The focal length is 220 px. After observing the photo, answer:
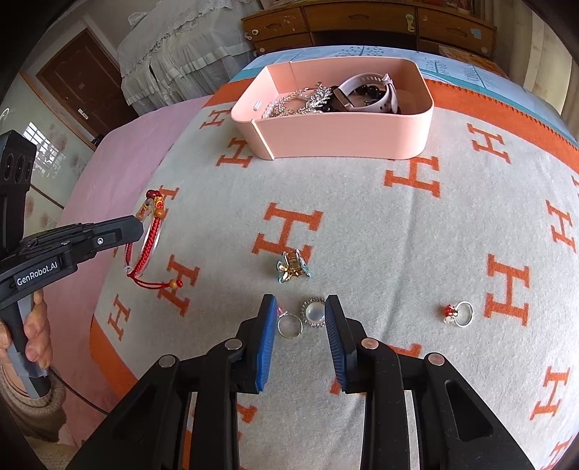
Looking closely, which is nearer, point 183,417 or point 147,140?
point 183,417

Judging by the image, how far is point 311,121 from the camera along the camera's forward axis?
0.147 m

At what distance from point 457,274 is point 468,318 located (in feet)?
0.101

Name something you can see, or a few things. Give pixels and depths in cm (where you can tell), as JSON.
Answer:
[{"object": "box", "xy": [347, 135], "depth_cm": 15.3}, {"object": "bracelet", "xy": [150, 238]}]

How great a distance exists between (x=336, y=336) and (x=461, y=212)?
0.431 feet

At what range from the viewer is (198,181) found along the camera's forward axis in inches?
8.67

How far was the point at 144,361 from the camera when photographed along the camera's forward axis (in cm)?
15.9

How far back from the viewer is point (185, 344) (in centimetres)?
15.4

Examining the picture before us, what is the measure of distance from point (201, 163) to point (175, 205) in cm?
5.9

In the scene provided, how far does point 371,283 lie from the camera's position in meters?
0.135

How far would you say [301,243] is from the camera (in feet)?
0.520

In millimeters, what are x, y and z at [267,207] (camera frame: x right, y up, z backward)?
(-26, 34, -179)

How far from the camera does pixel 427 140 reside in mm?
162

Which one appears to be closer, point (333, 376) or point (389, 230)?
point (333, 376)

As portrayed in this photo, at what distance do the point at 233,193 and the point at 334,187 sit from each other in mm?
92

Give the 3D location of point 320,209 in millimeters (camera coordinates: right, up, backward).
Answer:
(16, 30, -165)

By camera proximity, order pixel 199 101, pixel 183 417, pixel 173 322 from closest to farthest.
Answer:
pixel 183 417, pixel 173 322, pixel 199 101

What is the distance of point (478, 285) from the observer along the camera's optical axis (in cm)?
11.2
